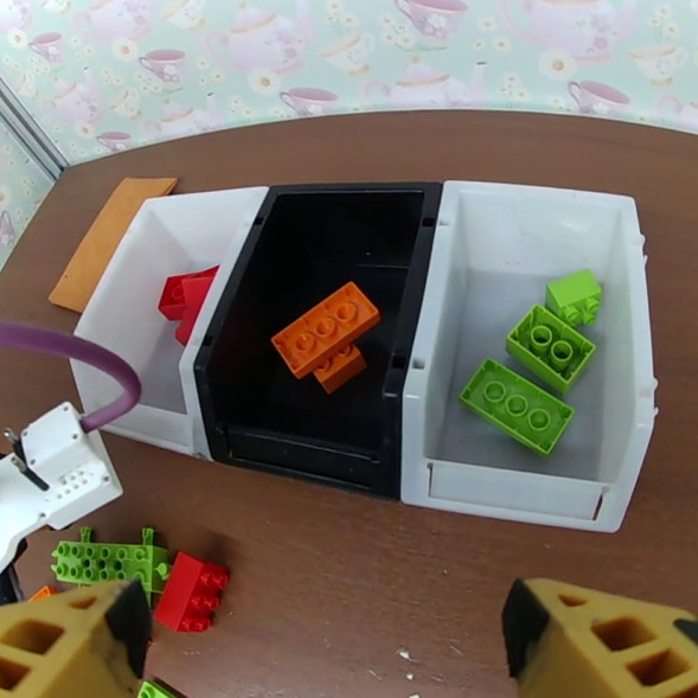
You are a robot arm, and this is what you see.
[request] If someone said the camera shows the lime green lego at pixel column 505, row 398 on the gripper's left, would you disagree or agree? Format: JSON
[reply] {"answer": "disagree"}
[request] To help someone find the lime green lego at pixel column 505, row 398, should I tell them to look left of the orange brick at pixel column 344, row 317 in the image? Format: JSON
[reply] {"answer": "no"}
